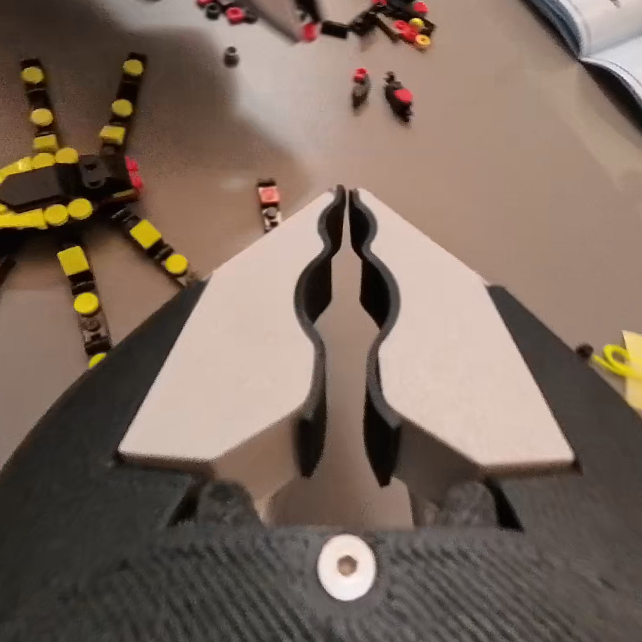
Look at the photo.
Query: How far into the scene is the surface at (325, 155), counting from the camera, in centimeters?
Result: About 22.4 centimeters.
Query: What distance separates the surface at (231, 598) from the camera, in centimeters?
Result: Estimated at 5.4 centimeters.
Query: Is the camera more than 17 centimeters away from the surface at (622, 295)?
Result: yep
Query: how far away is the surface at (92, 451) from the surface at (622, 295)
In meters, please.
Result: The distance is about 0.238 meters.
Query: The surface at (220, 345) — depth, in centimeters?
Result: Maybe 8.4 centimeters.
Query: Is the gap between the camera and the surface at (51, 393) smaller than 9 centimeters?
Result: nope
